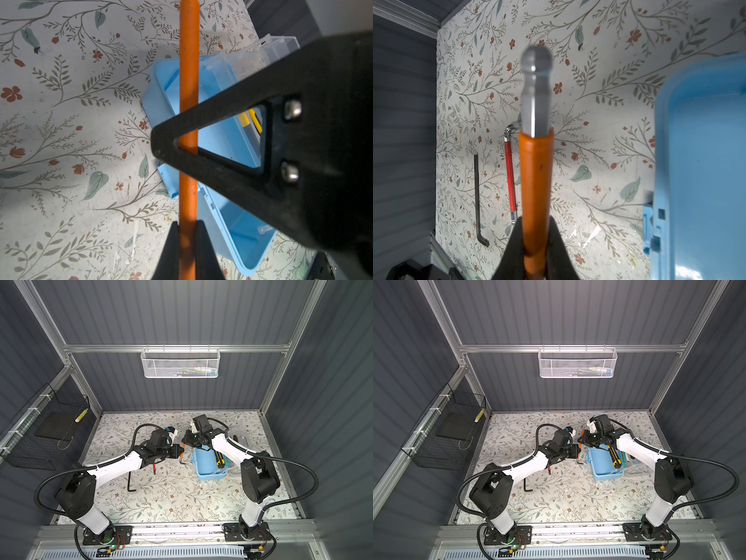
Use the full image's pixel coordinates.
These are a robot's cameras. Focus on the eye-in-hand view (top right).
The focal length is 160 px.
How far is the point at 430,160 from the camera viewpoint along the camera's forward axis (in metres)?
0.538

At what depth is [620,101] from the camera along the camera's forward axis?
201 millimetres

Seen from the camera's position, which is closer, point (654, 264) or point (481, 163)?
point (654, 264)

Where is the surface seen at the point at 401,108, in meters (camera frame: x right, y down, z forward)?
(-0.533, -0.099, 0.454)

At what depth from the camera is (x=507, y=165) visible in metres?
0.298

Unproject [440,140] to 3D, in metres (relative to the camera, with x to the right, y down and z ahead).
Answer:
(-0.406, 0.002, 0.483)

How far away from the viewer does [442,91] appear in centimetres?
46.7

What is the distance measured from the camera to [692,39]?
0.168m

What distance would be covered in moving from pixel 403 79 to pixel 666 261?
28.87 inches

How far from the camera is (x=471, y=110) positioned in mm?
376

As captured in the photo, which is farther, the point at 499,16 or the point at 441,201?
the point at 441,201

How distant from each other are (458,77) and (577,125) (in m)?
0.389

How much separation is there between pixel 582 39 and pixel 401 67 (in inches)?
23.92

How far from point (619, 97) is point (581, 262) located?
8.58 inches

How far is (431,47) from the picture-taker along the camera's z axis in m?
0.515

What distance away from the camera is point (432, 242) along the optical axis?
546 mm

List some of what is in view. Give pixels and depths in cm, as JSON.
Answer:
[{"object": "red hex key", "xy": [511, 174], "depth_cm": 29.7}, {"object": "orange-sleeved hex key", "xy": [535, 169], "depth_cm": 5.4}, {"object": "black hex key", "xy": [477, 193], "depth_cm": 36.6}]

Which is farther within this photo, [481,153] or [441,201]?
[441,201]
